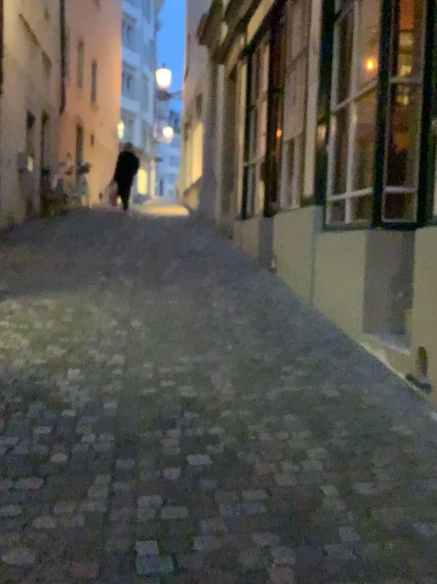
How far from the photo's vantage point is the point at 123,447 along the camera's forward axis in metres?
2.97

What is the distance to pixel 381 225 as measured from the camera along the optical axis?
193 inches

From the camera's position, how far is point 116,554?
221 cm

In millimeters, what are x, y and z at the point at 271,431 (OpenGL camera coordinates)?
(241, -627, -3147)

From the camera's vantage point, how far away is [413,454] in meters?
2.96

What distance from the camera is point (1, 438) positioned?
3046 mm

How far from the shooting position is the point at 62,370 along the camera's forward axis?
12.6ft

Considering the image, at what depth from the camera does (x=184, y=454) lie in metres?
2.94

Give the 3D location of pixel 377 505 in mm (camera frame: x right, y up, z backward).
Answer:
(578, -772, -2532)

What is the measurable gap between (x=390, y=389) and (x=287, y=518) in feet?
4.86

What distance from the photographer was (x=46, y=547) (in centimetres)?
226

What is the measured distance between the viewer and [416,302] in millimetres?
3813

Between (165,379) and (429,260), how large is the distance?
1557mm

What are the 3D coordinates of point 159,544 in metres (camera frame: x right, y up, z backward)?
(-0.19, -0.81, -2.28)
